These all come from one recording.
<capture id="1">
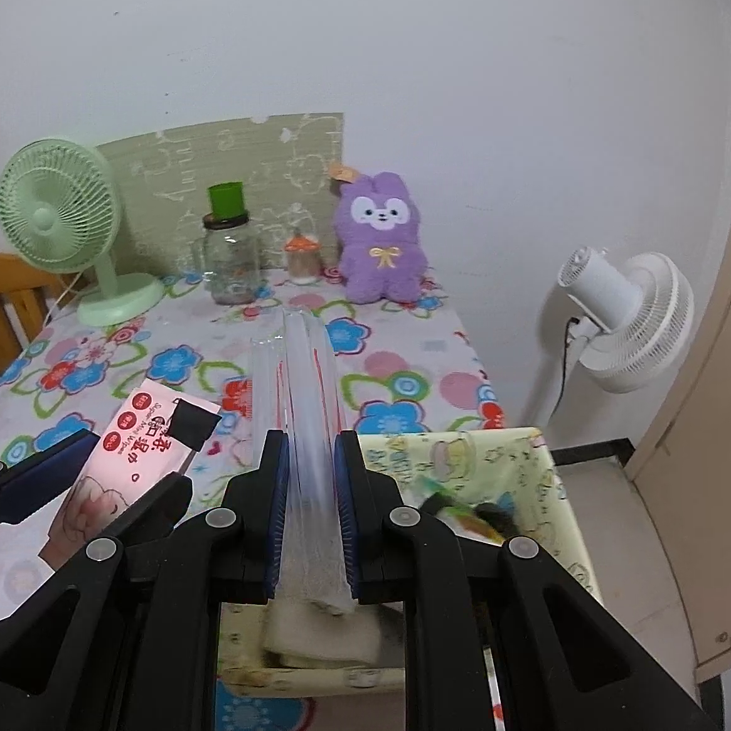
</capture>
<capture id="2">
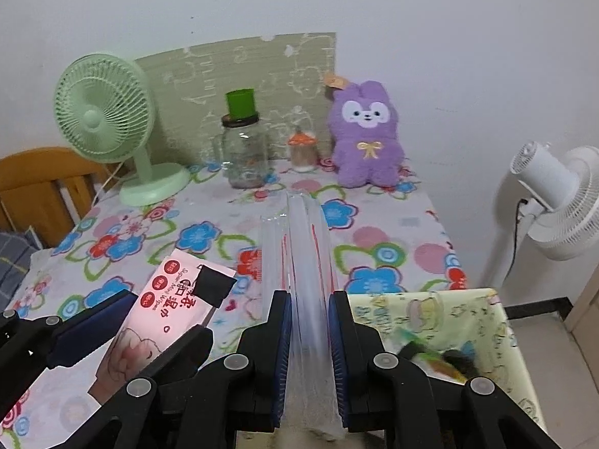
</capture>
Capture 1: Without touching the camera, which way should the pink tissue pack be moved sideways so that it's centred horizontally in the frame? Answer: Right
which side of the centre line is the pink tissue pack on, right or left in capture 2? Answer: Left
